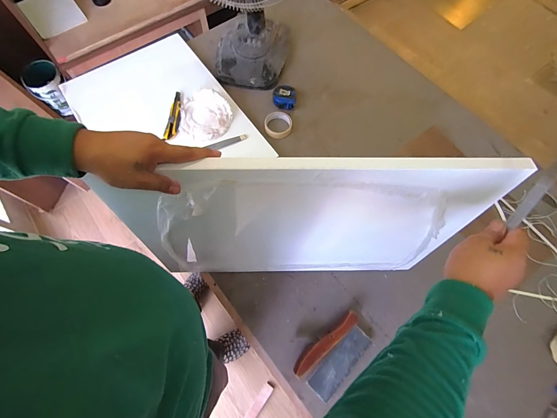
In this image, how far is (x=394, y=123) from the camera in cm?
98.4

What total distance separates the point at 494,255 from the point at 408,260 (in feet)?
1.25

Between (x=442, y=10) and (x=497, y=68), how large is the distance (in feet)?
1.92

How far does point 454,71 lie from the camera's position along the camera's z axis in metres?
1.61

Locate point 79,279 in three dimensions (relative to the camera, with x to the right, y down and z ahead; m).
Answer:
(-0.187, 0.066, 0.266)

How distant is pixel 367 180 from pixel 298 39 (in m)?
0.87

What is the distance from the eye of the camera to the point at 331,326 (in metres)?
0.71

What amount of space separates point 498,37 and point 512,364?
2.16 meters

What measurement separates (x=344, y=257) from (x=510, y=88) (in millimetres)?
1785

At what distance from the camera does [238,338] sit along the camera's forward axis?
1.18 meters

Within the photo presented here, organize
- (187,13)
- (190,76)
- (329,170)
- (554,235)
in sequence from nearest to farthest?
(329,170), (554,235), (190,76), (187,13)

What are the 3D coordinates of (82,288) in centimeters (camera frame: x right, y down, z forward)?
(-18.0, 7.3, 26.2)

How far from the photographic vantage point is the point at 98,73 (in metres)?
1.00

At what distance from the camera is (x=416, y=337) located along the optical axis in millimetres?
312

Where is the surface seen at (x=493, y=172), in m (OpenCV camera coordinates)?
(0.302, -0.051, 0.399)

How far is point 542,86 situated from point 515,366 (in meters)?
1.84

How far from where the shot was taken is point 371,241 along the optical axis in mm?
614

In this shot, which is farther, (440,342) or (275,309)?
(275,309)

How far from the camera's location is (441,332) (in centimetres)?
30.0

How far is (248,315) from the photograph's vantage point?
2.347 feet

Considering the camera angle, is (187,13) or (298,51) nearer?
(298,51)

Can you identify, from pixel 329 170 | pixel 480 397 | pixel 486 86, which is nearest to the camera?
pixel 329 170
